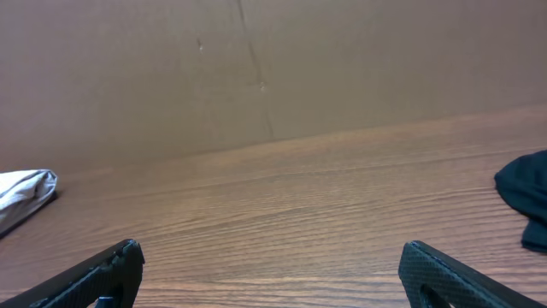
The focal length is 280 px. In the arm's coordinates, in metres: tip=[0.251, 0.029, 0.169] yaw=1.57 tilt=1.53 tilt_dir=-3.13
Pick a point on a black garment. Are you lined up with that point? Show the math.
Black garment: at (521, 179)
Spot straight below the gripper: below the image
Gap right in the image ≈ 0.281 m
Gap up in the image ≈ 0.226 m
Image right, in the arm's axes = (cos(yaw), sin(yaw)) = (cos(1.57), sin(1.57)) = (0.001, 1.000)
Image up, in the arm's axes = (-sin(yaw), cos(yaw)) = (-1.000, 0.001)
Move = gap right × image right + gap up × image up = 0.281 × (0.001, 1.000) + 0.226 × (-1.000, 0.001) = (-0.226, 0.281) m
Goal = tip + move = (0.251, 0.029) + (-0.226, 0.281) = (0.025, 0.310) m
Length of the move = √((-0.226)² + 0.281²) = 0.361 m
Lined up (within 0.02 m)? 0.361 ≥ 0.02, so no
